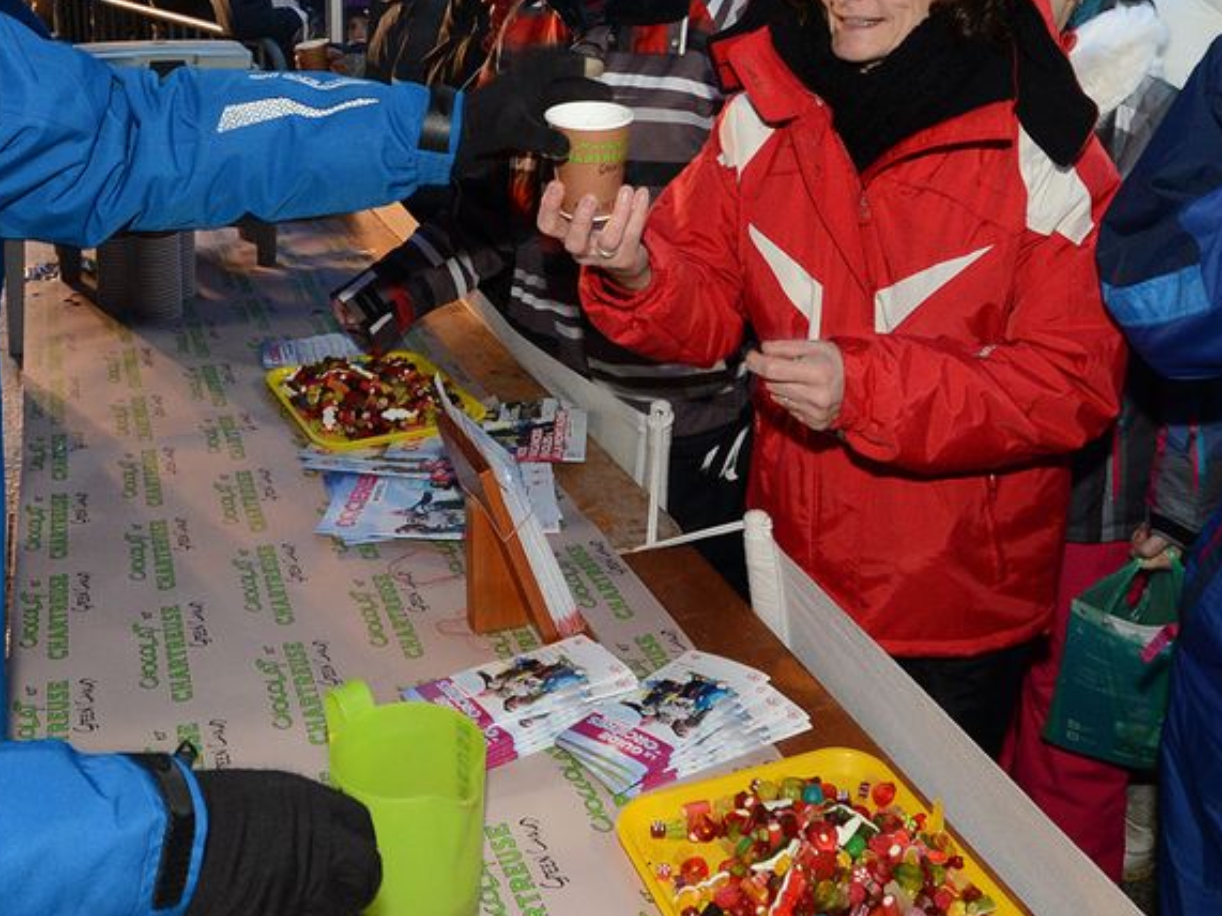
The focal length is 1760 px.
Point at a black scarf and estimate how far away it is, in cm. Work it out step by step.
Pixel: (895, 82)
Edge pixels: (786, 67), (1015, 86)
Span in pixels = sqrt((1015 - 786)^2 + (86 - 67)^2) = 230 px
True span: about 26.0 cm
Depth = focal length * true span / span in pixels = 1760 * 26.0 / 230 = 199.0 cm
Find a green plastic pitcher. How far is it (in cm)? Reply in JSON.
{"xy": [411, 822], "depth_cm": 122.8}
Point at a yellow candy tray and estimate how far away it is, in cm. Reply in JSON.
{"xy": [837, 777], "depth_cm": 148.5}
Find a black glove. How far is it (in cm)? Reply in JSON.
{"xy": [281, 865], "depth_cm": 108.7}
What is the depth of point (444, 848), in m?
1.242
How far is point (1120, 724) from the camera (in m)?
2.051
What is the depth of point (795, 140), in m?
2.075
